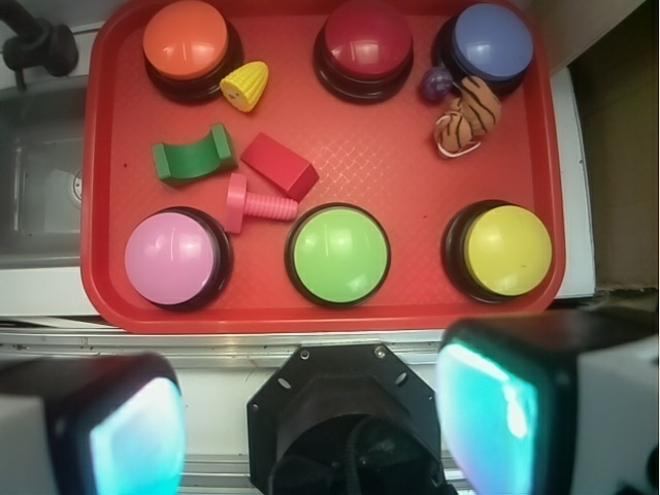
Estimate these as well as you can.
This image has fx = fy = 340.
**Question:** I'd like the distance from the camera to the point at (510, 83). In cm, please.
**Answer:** 27.9 cm

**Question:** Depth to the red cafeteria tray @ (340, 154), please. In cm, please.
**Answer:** 29.5 cm

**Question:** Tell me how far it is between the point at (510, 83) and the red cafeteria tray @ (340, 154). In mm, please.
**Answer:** 159 mm

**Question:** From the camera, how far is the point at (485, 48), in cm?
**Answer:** 26.9 cm

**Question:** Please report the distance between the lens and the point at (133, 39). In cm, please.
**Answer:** 29.7 cm

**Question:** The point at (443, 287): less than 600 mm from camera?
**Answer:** Yes

